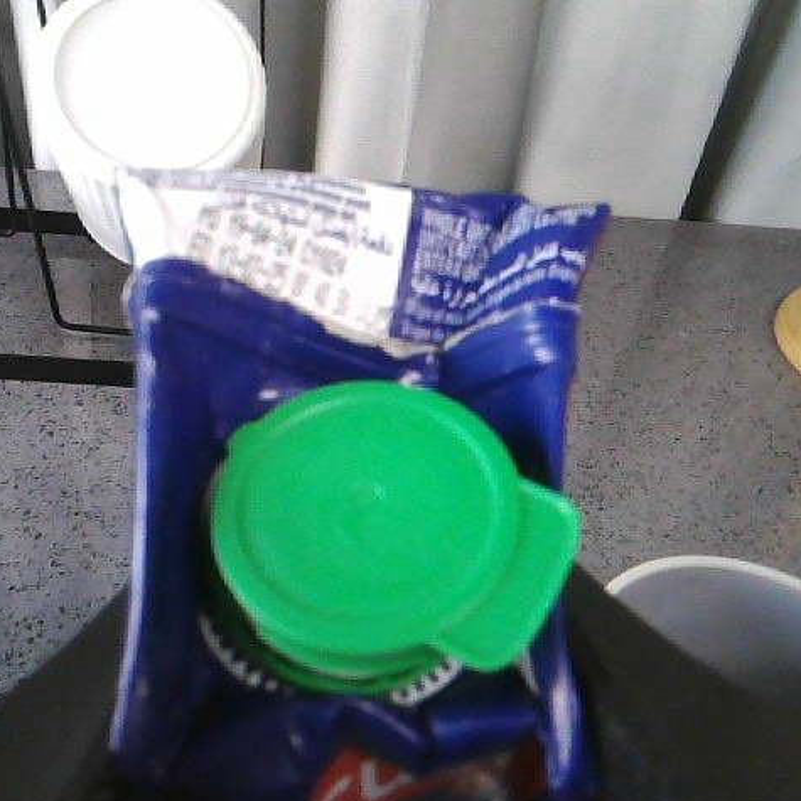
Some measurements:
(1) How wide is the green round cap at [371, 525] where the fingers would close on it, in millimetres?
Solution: Approximately 34 millimetres.
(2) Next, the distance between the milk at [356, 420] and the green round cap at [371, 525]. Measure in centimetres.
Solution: Straight line: 1 centimetre.
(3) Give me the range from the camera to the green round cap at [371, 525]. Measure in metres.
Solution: The depth is 0.08 metres.
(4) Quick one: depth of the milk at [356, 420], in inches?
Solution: Estimated at 3 inches.
